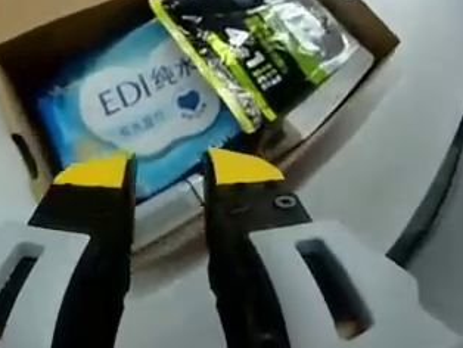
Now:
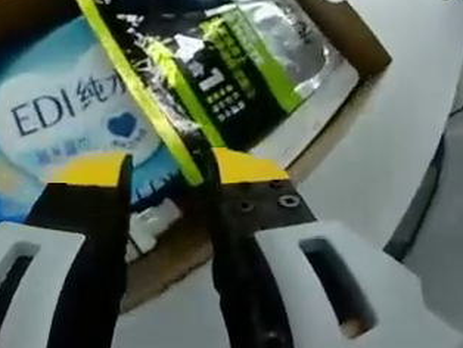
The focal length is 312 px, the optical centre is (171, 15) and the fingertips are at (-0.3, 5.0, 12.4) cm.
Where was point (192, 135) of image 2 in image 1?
[245, 101]
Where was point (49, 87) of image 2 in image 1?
[129, 75]
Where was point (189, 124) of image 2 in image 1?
[242, 92]
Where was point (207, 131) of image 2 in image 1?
[255, 98]
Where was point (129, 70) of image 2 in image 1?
[195, 55]
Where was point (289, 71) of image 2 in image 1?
[315, 54]
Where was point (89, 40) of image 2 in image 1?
[158, 38]
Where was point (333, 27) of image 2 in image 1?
[349, 19]
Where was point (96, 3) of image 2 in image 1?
[165, 8]
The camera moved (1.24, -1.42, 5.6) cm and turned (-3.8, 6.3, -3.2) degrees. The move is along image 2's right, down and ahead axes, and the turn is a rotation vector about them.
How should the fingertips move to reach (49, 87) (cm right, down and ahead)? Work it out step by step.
Same point in image 1: (129, 75)
Lens distortion: too large to triangulate
Estimated depth ≈ 16.2 cm
Right of the camera ≈ -6.8 cm
Down from the camera ≈ 4.1 cm
Offset = (right, down, depth) - fingertips = (-6.8, 4.1, 16.2) - (-0.3, 5.0, 12.4) = (-6.5, -0.9, 3.8) cm
Between the fingers? no
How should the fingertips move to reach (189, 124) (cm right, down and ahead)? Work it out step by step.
Same point in image 1: (242, 92)
Lens distortion: small
Without the rotation = (242, 92) rotated by (3.8, -6.3, 3.2) degrees = (202, 72)
Parallax in y = 72 - 124 = -52 px
Pixels from centre = 72 - 15 = 57 px
Depth = (focal length * move down - pixels from centre * move ahead) / parallax = (312 * (-1.42) - 57 * 5.6) / (-52) = (-443.04 - 319.2) / (-52) = -762.24 / (-52) = 14.7 cm
Right of the camera ≈ 0.9 cm
Down from the camera ≈ 5.4 cm
Offset = (right, down, depth) - fingertips = (0.9, 5.4, 14.7) - (-0.3, 5.0, 12.4) = (1.2, 0.4, 2.3) cm
Between the fingers? no
